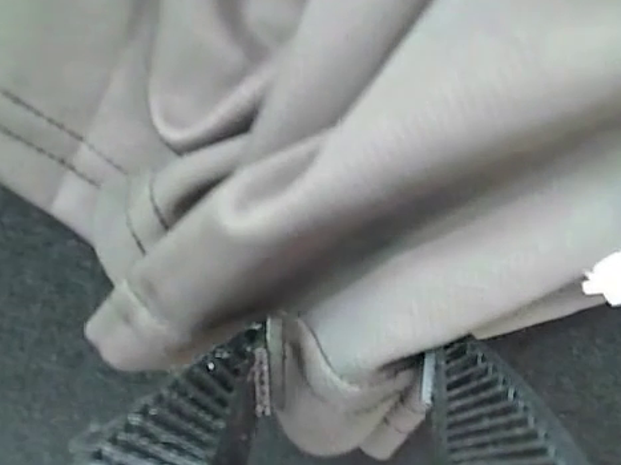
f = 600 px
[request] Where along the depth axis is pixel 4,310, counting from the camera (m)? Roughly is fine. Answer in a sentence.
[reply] Measured from the camera, pixel 4,310 is 0.16 metres away.
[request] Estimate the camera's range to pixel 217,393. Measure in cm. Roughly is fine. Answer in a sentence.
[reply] Pixel 217,393 is at a depth of 12 centimetres.
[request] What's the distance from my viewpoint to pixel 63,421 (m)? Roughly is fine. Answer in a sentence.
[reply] The range from the camera to pixel 63,421 is 0.17 metres.
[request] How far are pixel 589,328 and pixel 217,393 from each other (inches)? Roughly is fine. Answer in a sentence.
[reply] Pixel 589,328 and pixel 217,393 are 3 inches apart.
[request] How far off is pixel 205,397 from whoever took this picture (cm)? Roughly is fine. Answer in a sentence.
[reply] The depth of pixel 205,397 is 11 centimetres.
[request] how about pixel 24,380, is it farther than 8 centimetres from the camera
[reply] yes
